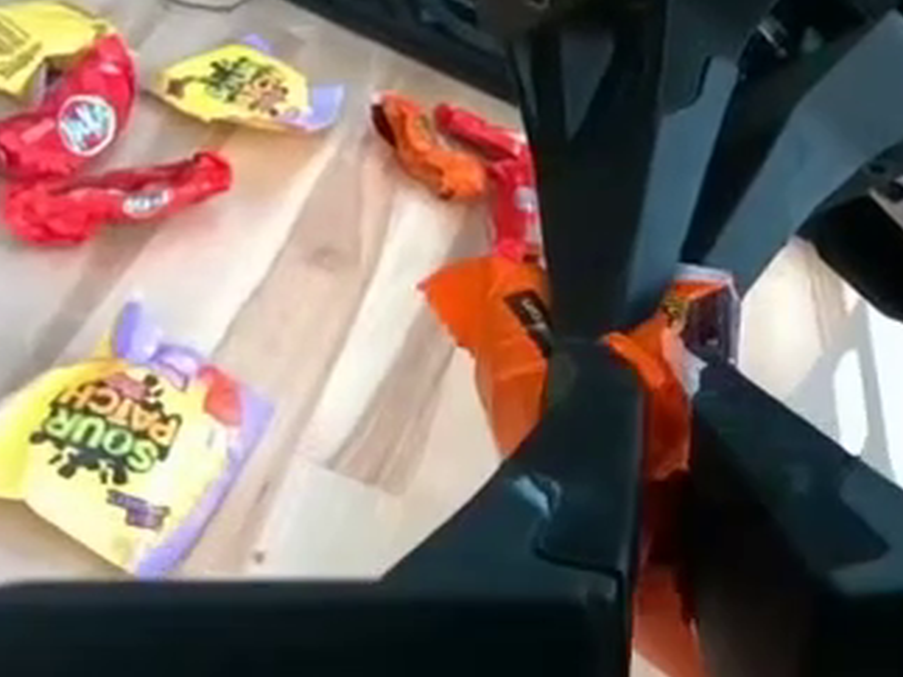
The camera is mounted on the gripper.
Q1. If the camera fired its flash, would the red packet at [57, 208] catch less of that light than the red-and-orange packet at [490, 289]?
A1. yes

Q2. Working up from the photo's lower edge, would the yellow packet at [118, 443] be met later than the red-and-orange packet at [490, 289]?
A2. no

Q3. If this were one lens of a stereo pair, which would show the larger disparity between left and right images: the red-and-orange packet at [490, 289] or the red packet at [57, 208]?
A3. the red-and-orange packet

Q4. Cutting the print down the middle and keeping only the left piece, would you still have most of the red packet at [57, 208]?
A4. yes

